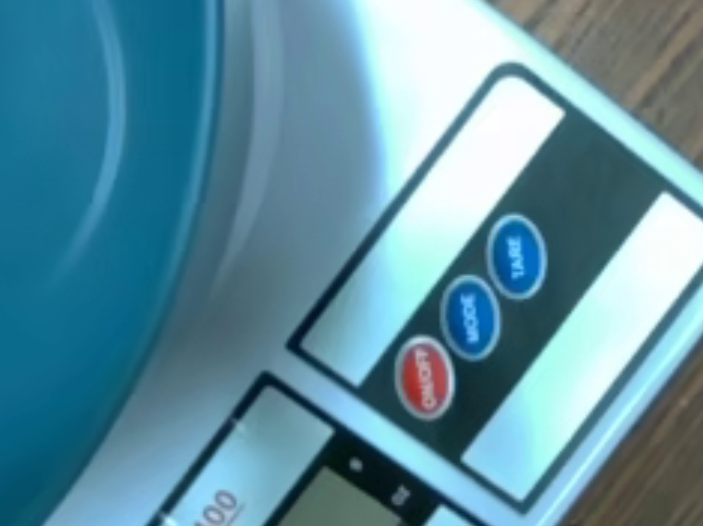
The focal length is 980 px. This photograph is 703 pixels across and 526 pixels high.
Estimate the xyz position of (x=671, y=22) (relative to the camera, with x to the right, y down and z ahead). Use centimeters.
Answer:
(6.5, -5.0, 19.1)

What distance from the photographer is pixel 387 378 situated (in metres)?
0.185

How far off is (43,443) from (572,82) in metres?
0.106

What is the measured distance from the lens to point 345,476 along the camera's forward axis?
0.187 meters

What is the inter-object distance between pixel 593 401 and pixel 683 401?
25mm

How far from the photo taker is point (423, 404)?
0.606 feet

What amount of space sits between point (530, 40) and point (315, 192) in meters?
0.048

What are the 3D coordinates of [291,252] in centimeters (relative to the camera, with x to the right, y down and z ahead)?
(-1.0, -0.2, 18.5)

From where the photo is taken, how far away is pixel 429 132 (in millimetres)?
180

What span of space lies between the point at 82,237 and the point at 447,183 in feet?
0.207

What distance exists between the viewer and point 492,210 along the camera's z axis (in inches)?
7.08

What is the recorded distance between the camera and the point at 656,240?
0.579 ft

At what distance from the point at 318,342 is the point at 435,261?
2.6 centimetres

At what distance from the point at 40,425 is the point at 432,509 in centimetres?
6.9

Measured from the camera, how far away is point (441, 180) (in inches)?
7.11

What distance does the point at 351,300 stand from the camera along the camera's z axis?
0.604ft

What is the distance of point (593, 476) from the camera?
0.196 m

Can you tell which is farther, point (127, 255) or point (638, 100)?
point (638, 100)

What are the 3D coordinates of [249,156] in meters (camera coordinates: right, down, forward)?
(-0.016, -0.018, 0.172)
